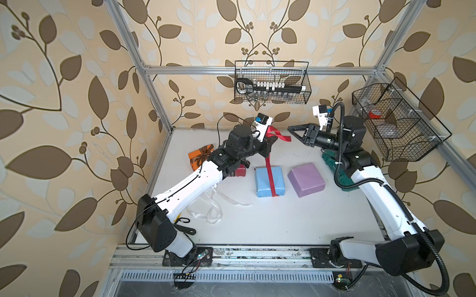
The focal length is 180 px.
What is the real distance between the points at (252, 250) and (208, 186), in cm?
45.2
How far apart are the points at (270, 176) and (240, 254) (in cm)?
35.3
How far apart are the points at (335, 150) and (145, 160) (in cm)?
94.4
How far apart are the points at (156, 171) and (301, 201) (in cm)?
83.2
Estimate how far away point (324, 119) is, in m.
0.626
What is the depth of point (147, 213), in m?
0.462
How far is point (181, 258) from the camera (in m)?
0.629
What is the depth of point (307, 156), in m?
1.085
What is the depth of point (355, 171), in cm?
51.1
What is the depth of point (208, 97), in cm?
107.4
